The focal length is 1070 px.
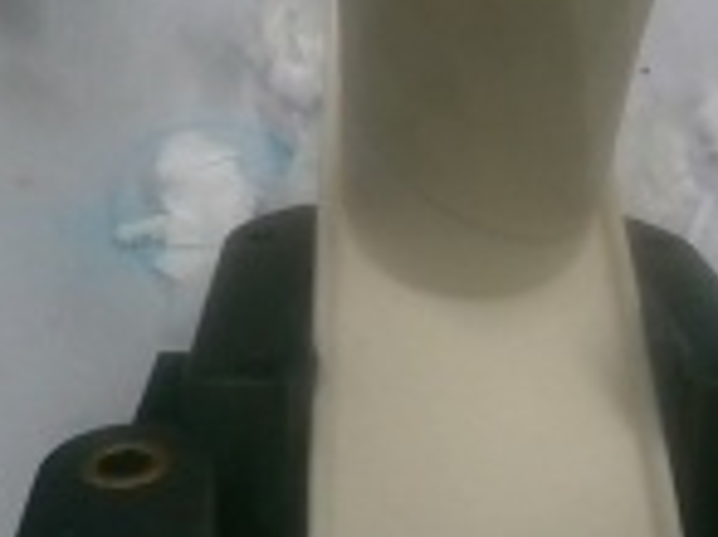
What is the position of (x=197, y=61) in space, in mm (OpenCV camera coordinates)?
(-39, -50, 257)

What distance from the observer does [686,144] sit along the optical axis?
0.259 m

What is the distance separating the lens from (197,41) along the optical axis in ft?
0.854

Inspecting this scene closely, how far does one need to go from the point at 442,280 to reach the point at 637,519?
0.027m

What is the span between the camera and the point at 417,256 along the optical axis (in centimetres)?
9.5

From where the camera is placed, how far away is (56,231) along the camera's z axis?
0.222 meters

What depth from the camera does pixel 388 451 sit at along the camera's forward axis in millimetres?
83

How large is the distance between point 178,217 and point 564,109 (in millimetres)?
146

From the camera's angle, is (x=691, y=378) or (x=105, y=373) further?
(x=105, y=373)

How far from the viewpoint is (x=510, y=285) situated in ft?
0.308

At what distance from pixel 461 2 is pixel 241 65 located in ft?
0.599

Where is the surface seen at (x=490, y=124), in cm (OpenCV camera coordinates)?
(1.1, -1.2, 8.8)

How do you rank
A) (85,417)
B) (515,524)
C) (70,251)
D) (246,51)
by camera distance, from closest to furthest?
(515,524)
(85,417)
(70,251)
(246,51)

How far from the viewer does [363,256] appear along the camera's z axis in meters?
0.096

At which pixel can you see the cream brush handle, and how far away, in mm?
(481, 417), 85 mm

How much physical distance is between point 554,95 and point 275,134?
16.3 centimetres

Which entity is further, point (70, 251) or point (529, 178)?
point (70, 251)

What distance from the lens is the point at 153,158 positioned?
0.237 meters
